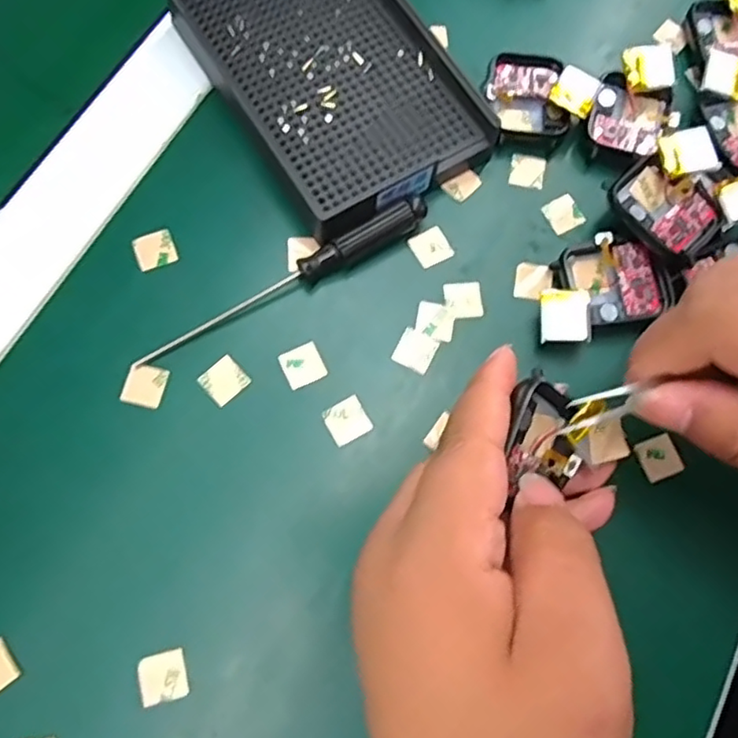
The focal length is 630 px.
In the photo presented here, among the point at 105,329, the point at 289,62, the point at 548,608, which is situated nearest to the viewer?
the point at 548,608

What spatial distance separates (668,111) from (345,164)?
0.496 ft

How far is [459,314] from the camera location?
262mm

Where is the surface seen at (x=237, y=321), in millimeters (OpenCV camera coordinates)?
(-54, -20, 258)

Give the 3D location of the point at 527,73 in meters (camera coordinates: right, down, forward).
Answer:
(0.073, -0.135, 0.288)

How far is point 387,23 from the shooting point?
28.6 cm

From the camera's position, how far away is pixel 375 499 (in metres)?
0.24

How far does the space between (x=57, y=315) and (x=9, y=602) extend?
0.353ft

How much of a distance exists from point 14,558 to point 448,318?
0.19 m

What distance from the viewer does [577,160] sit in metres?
0.29

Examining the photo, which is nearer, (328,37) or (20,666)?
(20,666)

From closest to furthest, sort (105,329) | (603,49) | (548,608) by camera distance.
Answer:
(548,608) → (105,329) → (603,49)

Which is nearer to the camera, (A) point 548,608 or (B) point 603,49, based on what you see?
(A) point 548,608

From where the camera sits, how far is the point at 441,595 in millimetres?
158

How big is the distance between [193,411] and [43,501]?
0.205 ft

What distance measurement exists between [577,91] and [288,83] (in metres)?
0.13

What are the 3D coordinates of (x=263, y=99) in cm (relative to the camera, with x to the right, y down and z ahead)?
(-4.5, -11.6, 27.1)

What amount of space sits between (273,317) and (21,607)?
0.460 ft

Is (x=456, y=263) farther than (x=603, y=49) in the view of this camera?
No

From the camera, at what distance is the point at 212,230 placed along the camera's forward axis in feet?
0.88

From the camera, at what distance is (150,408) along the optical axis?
0.802 feet

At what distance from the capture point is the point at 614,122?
28.2 centimetres

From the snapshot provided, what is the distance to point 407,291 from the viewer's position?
0.27m
